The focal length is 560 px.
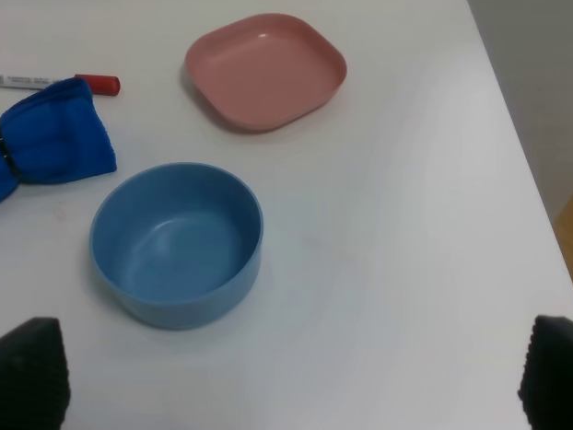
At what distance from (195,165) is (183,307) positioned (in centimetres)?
10.8

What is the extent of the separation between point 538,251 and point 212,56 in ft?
1.120

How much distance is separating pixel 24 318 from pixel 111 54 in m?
0.288

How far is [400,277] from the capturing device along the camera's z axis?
408mm

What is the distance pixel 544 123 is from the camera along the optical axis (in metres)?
0.973

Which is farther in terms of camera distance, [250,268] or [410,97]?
[410,97]

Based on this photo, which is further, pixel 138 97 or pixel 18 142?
pixel 138 97

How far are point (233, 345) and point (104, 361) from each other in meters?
0.083

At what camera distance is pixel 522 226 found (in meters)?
0.440

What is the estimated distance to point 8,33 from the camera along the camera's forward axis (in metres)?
0.574

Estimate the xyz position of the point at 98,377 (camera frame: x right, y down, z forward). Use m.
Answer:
(-0.119, 0.102, 0.357)

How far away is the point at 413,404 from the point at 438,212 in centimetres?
15.8

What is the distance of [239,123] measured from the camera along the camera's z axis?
489 mm

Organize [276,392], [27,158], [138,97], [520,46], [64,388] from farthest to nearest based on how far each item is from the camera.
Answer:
[520,46] → [138,97] → [27,158] → [276,392] → [64,388]

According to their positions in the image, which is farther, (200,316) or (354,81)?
(354,81)

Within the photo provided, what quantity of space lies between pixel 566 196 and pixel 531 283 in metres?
0.881

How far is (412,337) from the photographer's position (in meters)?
0.379

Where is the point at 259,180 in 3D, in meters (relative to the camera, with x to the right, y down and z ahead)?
(-0.022, -0.029, 0.461)

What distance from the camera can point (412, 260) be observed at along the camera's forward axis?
41.7 cm

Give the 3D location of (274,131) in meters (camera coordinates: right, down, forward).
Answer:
(-0.011, -0.074, 0.497)

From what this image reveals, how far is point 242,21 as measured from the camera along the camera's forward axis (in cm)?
55.9

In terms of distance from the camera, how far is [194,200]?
0.421 m

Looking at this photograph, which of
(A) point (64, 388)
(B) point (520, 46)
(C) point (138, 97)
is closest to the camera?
(A) point (64, 388)
